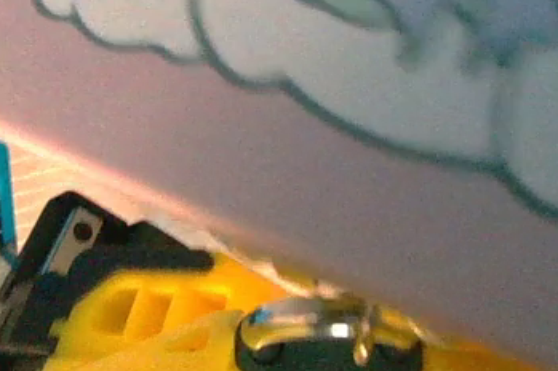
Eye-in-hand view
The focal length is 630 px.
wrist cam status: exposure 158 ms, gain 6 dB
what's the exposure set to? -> The exposure is 158 ms.
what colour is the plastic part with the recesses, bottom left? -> Yellow
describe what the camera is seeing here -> A blurry close-up of a pale, pinkish-grey surface with cloud-like outlined shapes fills the top, with yellow plastic, black parts and a shiny curved metal piece below it.
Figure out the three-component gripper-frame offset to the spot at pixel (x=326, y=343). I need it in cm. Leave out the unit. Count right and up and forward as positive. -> [-0.1, 1.1, -1.0]
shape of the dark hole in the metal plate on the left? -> Round
